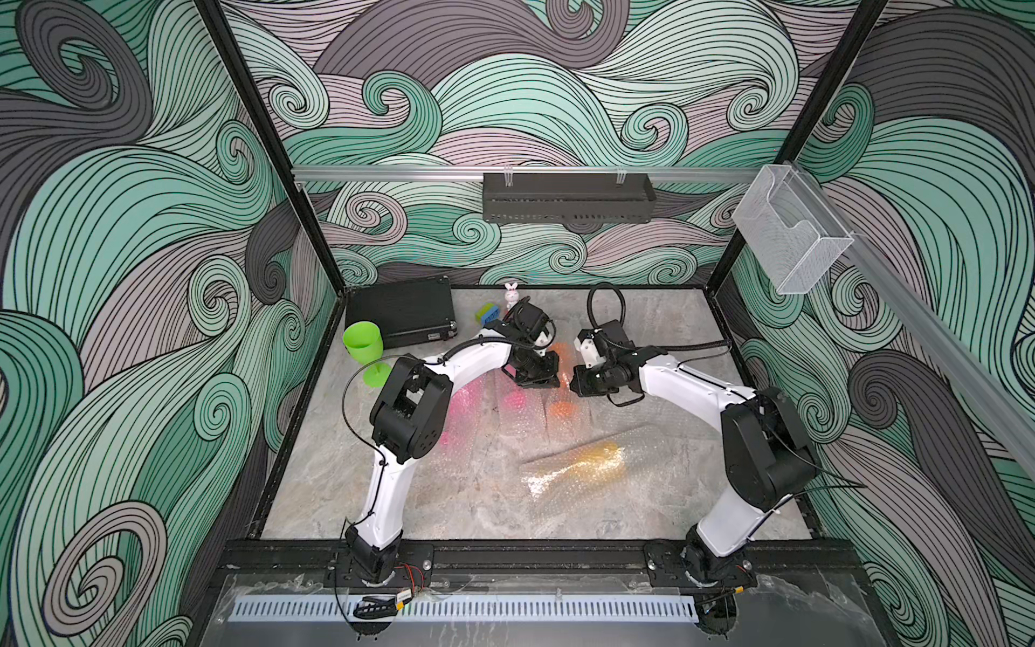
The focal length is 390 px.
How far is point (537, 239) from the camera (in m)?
1.139
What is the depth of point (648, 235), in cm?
113.7
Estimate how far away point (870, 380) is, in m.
0.745
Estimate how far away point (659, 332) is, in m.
1.126
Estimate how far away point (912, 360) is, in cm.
66.4
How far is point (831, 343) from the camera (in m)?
0.831
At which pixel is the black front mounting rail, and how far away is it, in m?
(772, 557), 0.762 m
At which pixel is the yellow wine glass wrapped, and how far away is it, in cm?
(606, 461), 79.5 cm
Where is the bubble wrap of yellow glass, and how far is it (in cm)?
(636, 469), 80.3 cm
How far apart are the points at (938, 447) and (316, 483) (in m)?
1.136
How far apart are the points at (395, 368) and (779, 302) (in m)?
0.946
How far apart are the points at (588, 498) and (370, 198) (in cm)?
90.2
